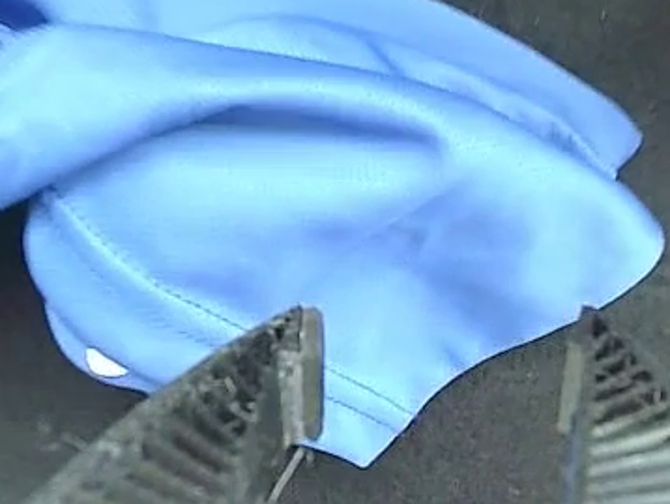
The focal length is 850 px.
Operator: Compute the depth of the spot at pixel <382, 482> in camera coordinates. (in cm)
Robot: Around 26.2 centimeters
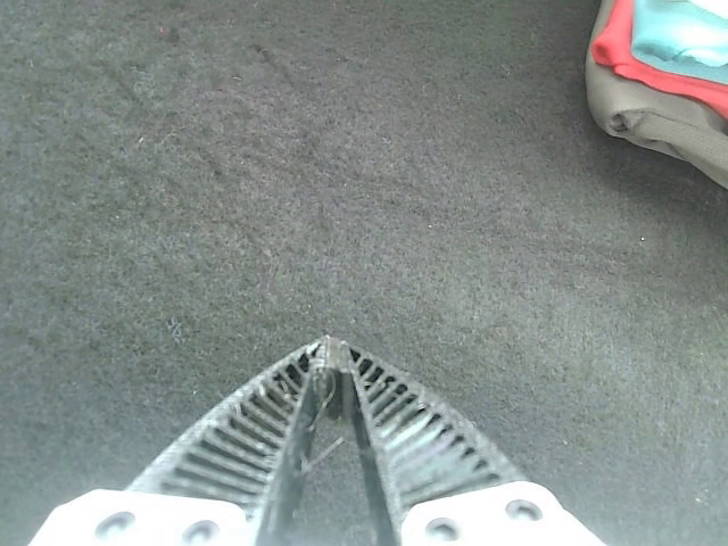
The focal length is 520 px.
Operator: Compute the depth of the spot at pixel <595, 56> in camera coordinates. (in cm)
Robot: Around 20.9 centimeters
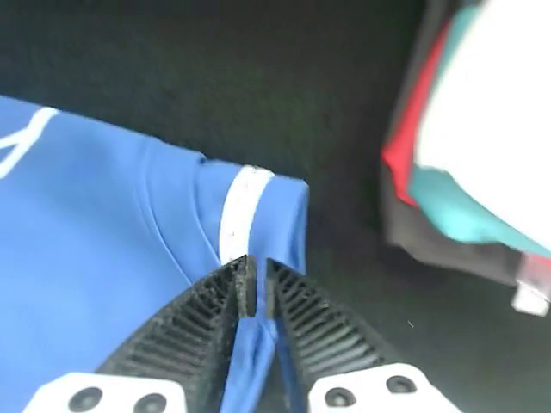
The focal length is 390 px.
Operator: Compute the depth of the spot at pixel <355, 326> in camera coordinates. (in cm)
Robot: Around 9.6 centimeters
